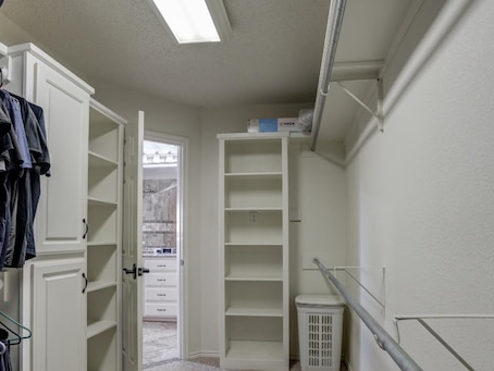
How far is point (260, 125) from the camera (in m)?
2.88
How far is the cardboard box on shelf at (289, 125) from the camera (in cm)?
286.7
